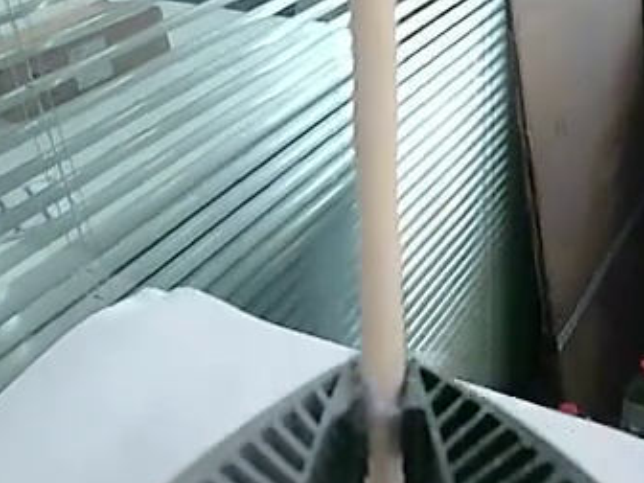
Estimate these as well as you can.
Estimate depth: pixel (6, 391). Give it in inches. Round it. About 20 in
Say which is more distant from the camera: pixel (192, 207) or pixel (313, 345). Pixel (192, 207)
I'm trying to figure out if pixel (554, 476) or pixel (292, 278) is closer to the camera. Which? Pixel (554, 476)
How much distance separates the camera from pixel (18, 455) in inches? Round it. About 19 in
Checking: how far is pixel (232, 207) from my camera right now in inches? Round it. About 27 in
